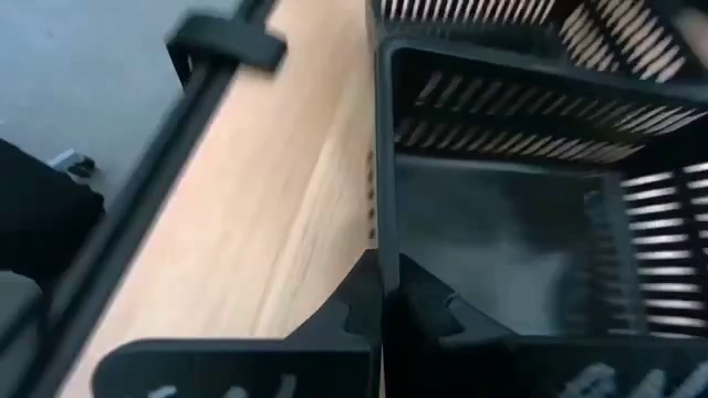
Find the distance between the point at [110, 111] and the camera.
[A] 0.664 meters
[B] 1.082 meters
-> B
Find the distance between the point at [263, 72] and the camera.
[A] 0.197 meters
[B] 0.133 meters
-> A
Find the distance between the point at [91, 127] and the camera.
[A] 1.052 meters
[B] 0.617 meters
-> A
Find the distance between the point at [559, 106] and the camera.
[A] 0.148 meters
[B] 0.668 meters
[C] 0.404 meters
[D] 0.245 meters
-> A
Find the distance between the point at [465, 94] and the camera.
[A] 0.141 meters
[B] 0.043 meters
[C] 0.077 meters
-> A
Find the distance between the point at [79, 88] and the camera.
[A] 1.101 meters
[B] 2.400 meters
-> A
